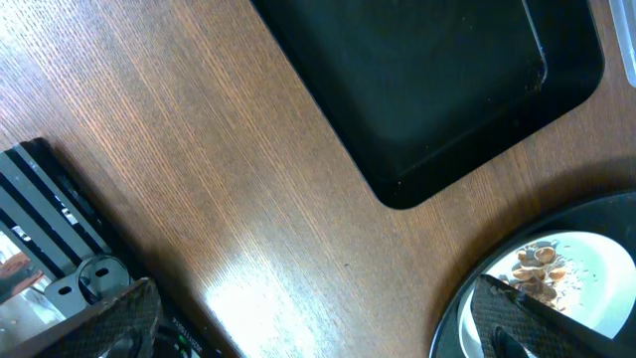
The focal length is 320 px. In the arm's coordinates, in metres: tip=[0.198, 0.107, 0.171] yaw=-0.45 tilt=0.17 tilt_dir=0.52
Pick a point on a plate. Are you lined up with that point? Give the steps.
Plate: pixel (599, 281)
Where the gripper would land: (297, 152)
Error right in the picture ≈ 0.315 m
Error up in the picture ≈ -0.142 m
Picture right, in the arm's axes = (cos(yaw), sin(yaw)) = (cos(-0.45), sin(-0.45)) = (0.900, -0.435)
Picture up, in the arm's axes = (-sin(yaw), cos(yaw)) = (0.435, 0.900)
Move = error right · picture right + error up · picture up = 0.315 · (0.900, -0.435) + (-0.142) · (0.435, 0.900) = (0.222, -0.265) m
New position = tip + move = (0.198, 0.107) + (0.222, -0.265) = (0.420, -0.158) m
Distance to move = √(0.222² + (-0.265)²) = 0.346 m
Lined up (within 0.02 m)? 0.346 ≥ 0.02, so no
